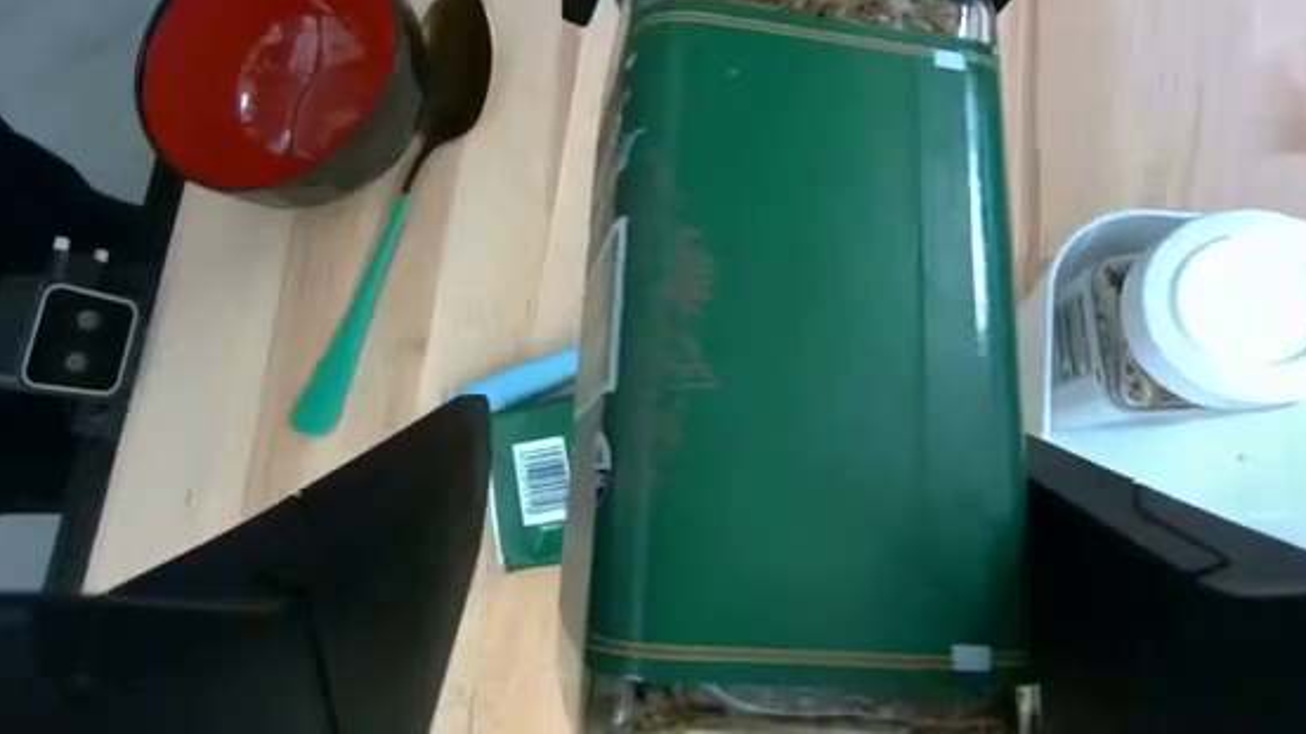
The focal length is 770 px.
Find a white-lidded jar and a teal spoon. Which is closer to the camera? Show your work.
White-lidded jar: at (1217, 322), depth ≈ 16.8 cm
Teal spoon: at (456, 27), depth ≈ 32.1 cm
Depths: 16.8 < 32.1
Closer: white-lidded jar
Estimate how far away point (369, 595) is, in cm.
6.9
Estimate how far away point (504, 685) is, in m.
0.290
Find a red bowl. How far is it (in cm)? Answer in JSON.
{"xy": [277, 88], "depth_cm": 32.5}
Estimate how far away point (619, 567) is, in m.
0.070
